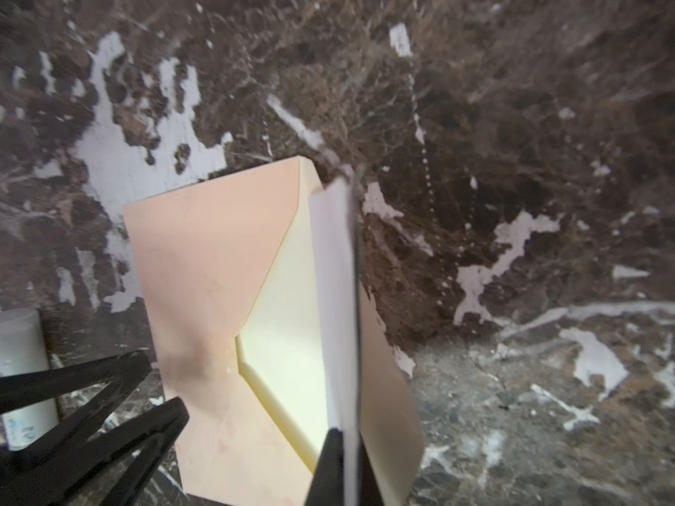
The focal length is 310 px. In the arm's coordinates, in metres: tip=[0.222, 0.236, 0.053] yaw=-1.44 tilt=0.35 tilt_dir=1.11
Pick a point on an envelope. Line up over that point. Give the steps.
Envelope: pixel (223, 235)
Going straight down, the gripper lands at: (366, 340)
Error right in the image ~ -0.074 m
Error up in the image ~ 0.037 m
Image right, in the arm's axes = (cos(yaw), sin(yaw)) = (cos(-1.44), sin(-1.44)) = (0.130, -0.991)
Image up, in the arm's axes = (-sin(yaw), cos(yaw)) = (0.991, 0.130)
Move = error right * image right + error up * image up = -0.074 * (0.130, -0.991) + 0.037 * (0.991, 0.130) = (0.027, 0.078) m
New position = tip + move = (0.222, 0.236) + (0.027, 0.078) = (0.249, 0.314) m
Length of the move = sqrt(0.027**2 + 0.078**2) = 0.083 m
Lined up to begin with (within 0.02 m)? 0.083 >= 0.02, so no
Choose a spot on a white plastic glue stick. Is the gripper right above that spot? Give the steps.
White plastic glue stick: pixel (11, 328)
Going straight down, the gripper lands at: (366, 340)
Error right in the image ~ -0.237 m
Error up in the image ~ -0.029 m, ignoring height (the point only appears above the landing spot because of the viewpoint)
Image right, in the arm's axes = (cos(yaw), sin(yaw)) = (cos(-1.44), sin(-1.44)) = (0.130, -0.991)
Image up, in the arm's axes = (-sin(yaw), cos(yaw)) = (0.991, 0.130)
Move = error right * image right + error up * image up = -0.237 * (0.130, -0.991) + (-0.029) * (0.991, 0.130) = (-0.060, 0.231) m
New position = tip + move = (0.222, 0.236) + (-0.060, 0.231) = (0.162, 0.467) m
Length of the move = sqrt((-0.060)**2 + 0.231**2) = 0.239 m
Lined up (within 0.02 m)? 0.239 >= 0.02, so no
